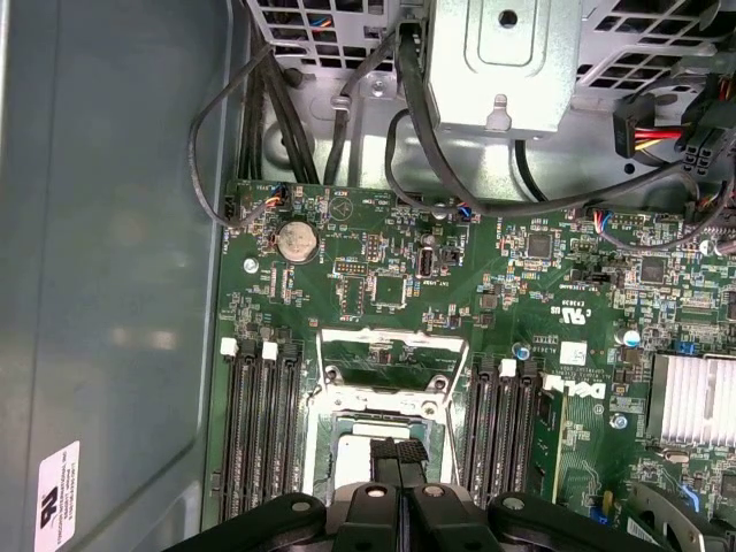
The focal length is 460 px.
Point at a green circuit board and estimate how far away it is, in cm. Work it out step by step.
Position in the image: (537, 284)
Edges: (469, 213), (469, 489)
Size in pixels = 489 - 213 = 276 px
Physical size ≈ 14.0 cm
Distance from the camera = focal length · physical size / size in pixels = 460 · 14.0 / 276 = 23.3 cm
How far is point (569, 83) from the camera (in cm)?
14.8
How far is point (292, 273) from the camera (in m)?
0.235
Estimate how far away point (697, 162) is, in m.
0.145
